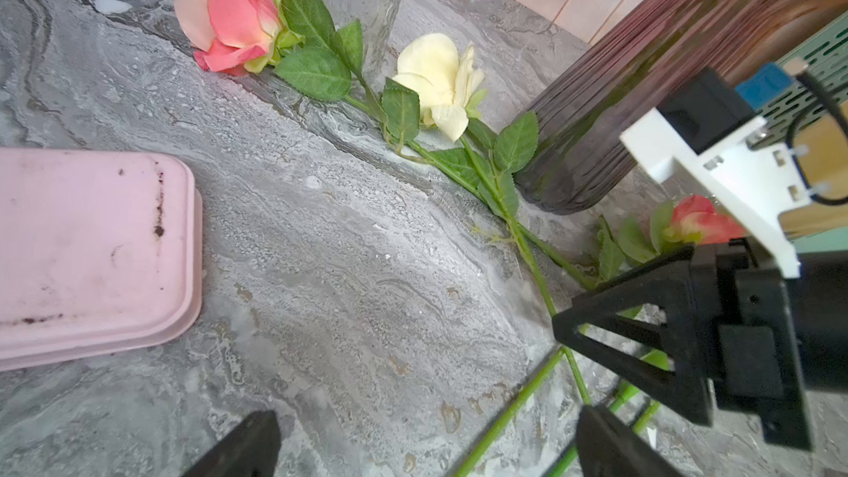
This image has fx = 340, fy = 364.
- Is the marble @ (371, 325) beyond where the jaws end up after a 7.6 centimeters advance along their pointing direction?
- yes
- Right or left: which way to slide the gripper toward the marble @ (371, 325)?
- left
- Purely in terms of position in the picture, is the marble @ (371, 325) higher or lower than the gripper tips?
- higher
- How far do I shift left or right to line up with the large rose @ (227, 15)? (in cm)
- left 11.6 centimeters
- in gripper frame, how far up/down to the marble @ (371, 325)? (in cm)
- down 5.5 centimeters
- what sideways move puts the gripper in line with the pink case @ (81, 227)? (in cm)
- left 15.5 centimeters
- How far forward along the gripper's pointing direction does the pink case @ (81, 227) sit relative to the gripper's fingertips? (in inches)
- about 2.8 inches
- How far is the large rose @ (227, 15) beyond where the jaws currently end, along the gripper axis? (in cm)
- about 16.4 centimeters
